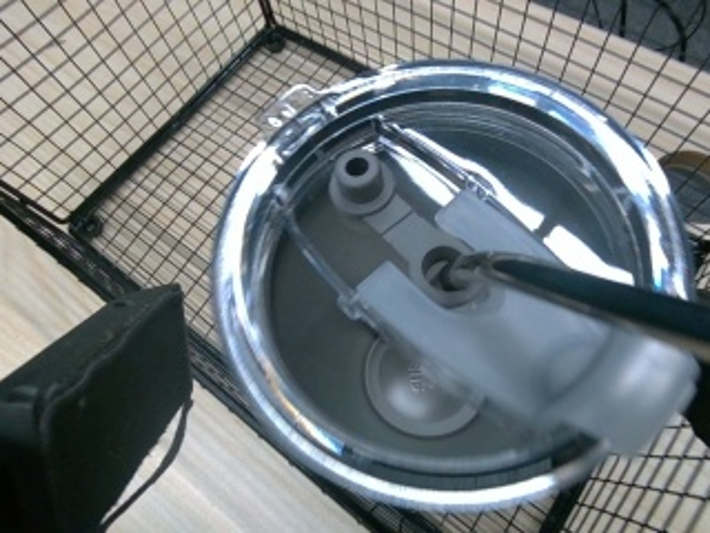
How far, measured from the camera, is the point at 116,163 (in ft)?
1.079

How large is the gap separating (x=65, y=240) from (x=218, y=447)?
6.09 inches

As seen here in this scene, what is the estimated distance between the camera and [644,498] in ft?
0.713

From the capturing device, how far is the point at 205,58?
357 mm

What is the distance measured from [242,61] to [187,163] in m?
0.090

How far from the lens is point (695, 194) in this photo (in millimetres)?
277

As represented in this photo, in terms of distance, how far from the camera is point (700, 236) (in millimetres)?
260

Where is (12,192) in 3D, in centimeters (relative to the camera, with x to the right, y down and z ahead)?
(-19.1, -4.2, 27.7)

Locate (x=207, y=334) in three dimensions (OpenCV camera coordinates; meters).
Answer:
(-0.082, 0.038, 0.274)

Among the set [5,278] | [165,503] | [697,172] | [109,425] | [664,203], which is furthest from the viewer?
[5,278]

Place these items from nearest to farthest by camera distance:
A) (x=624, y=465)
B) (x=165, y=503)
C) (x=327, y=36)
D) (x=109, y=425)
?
(x=109, y=425)
(x=624, y=465)
(x=165, y=503)
(x=327, y=36)

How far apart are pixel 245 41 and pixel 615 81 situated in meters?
0.260

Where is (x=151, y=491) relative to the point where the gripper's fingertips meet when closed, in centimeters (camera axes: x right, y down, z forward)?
(-11.7, 10.8, 13.7)

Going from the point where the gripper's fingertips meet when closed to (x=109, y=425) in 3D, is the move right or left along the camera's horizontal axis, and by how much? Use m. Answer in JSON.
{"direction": "left", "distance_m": 0.048}

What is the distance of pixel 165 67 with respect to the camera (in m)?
0.357

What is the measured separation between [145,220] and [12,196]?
0.224ft

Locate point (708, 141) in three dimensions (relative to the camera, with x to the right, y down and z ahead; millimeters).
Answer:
(220, -78, 287)

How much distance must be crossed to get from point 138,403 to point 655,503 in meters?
0.230

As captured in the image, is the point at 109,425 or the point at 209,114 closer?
the point at 109,425

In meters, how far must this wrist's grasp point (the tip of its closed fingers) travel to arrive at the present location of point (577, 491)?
0.170

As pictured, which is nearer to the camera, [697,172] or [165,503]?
[165,503]

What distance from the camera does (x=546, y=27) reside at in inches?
13.20

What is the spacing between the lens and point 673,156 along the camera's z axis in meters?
0.286

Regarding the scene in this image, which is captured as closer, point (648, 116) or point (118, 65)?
point (648, 116)

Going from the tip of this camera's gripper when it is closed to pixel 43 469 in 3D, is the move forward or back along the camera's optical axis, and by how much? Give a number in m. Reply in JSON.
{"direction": "back", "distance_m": 0.057}

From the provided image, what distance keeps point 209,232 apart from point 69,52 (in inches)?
7.88

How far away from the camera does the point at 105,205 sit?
315mm
